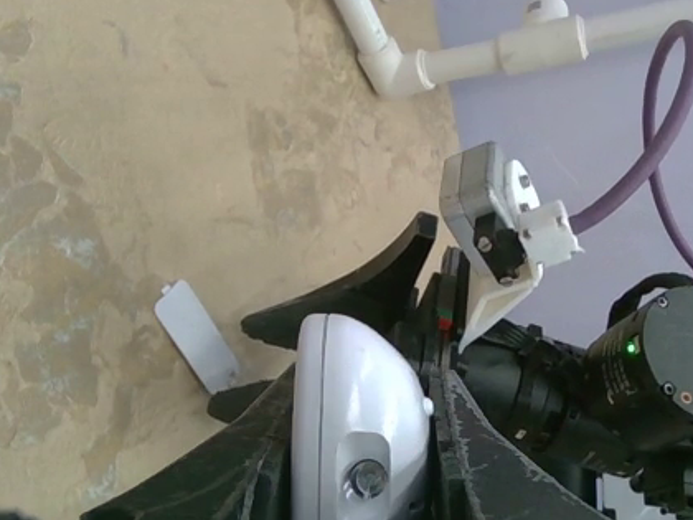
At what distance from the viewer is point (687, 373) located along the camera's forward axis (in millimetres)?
259

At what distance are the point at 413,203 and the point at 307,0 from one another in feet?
0.681

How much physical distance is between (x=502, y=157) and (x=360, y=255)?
0.265 m

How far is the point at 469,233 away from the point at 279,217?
0.676 ft

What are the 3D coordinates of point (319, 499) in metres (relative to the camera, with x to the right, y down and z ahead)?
(-0.004, 0.033, 0.098)

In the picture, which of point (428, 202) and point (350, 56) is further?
point (428, 202)

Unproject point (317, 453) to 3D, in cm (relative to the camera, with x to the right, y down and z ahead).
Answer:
(-0.4, 2.7, 9.9)

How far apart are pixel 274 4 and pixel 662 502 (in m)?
0.382

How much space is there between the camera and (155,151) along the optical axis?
368mm

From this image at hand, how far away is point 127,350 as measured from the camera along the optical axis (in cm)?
33.6

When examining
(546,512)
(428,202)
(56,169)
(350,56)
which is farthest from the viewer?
(428,202)

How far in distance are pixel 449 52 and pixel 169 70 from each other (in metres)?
0.256

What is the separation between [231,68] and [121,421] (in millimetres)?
217

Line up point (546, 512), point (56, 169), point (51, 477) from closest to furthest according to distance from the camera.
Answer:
point (546, 512), point (51, 477), point (56, 169)

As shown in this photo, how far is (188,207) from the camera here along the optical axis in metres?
0.384

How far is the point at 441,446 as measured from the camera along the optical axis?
0.329ft

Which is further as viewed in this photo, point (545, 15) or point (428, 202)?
point (428, 202)

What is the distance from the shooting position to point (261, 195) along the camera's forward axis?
44.3 centimetres

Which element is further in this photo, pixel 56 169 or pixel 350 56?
pixel 350 56

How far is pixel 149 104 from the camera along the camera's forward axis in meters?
0.367

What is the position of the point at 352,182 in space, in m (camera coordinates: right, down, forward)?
(0.006, -0.059, 0.547)

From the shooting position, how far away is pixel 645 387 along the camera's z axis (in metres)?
0.261

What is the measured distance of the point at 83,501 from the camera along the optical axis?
0.305 m
